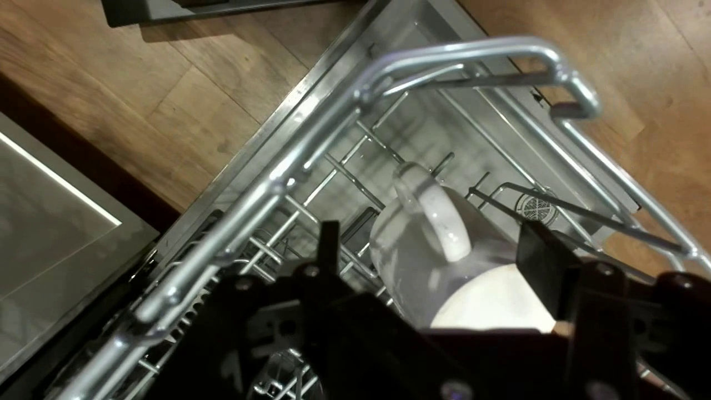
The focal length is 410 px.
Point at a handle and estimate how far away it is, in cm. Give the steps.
Location: (425, 200)
Opposite edges: (397, 167), (468, 253)
Span in the image = sqrt((468 - 397)^2 + (253 - 167)^2) = 112 px
Physical span: about 6.0 cm
Depth = focal length * physical span / span in the image = 410 * 6.0 / 112 = 22.0 cm
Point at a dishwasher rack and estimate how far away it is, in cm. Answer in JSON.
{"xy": [186, 275], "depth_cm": 10.8}
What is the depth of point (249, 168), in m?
0.67
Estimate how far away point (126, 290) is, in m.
0.63
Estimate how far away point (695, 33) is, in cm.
87.4
